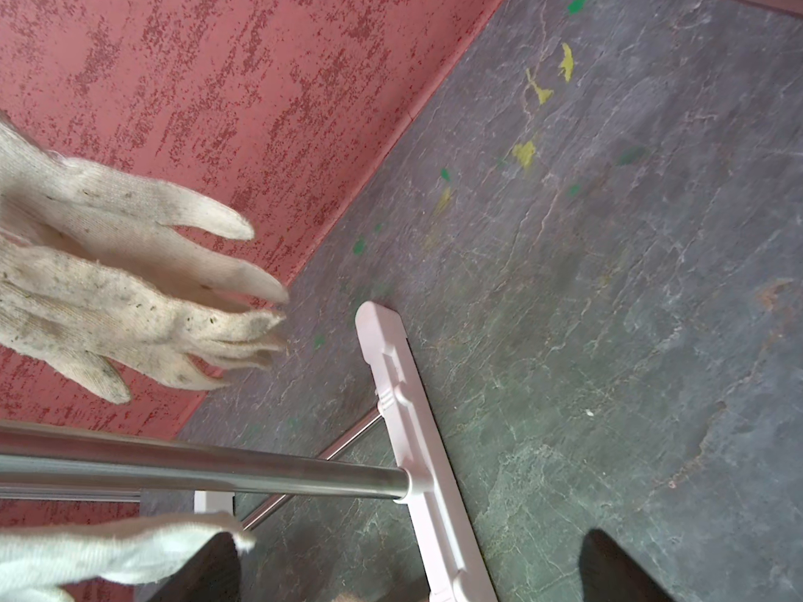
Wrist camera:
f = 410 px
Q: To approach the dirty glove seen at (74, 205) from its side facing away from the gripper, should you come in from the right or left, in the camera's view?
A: left
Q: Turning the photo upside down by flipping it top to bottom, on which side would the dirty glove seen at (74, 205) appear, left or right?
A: left
